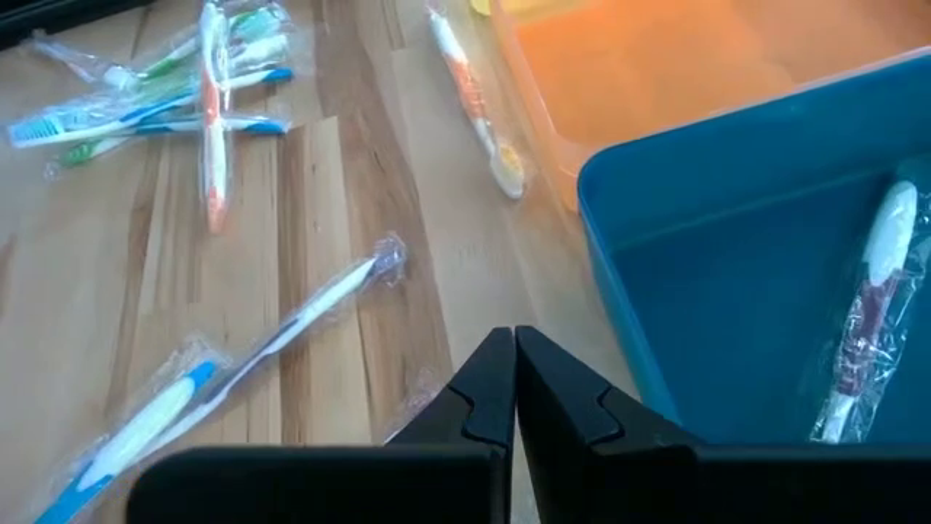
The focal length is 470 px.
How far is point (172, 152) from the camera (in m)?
0.328
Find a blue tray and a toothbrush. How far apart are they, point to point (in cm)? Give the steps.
Blue tray: at (729, 203), depth ≈ 22.5 cm
Toothbrush: at (114, 457), depth ≈ 21.3 cm
Offset in the image plane ≈ 30.9 cm
Depth offset = 22.5 - 21.3 = 1.2 cm
Straight-line distance = √(offset in the image plane² + depth offset²) = √(30.9² + 1.2²) = 30.9 cm
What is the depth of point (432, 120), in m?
0.299
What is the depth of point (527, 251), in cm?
24.4
